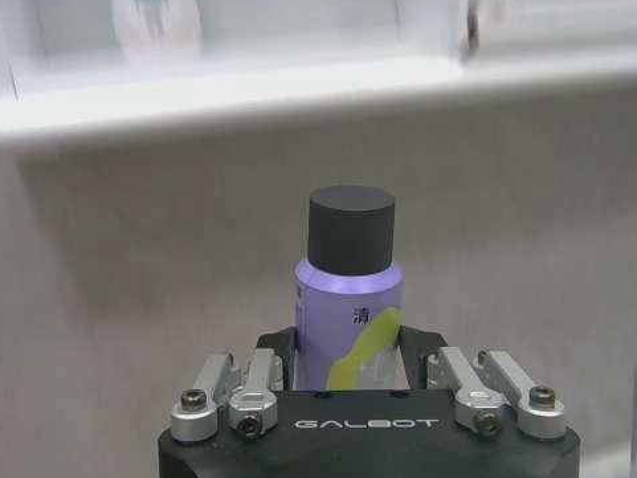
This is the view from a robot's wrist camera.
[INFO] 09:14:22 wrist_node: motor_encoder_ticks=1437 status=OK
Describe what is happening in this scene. A black and silver robotic gripper is in the foreground, with a capped container standing upright between its jaws. Behind it is a plain greyish surface, and a blurry white ledge runs across the upper part of the picture.
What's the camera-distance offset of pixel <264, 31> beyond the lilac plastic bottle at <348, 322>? My estimate is 21.2 cm.
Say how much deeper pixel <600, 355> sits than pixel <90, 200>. Estimated 14.3 cm.
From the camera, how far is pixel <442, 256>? About 46.8 cm from the camera.
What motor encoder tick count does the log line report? 1437 ticks
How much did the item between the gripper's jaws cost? The photo can't tell us that.
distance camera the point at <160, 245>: Depth: 40.6 cm.
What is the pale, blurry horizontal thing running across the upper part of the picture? A white ledge or shelf edge
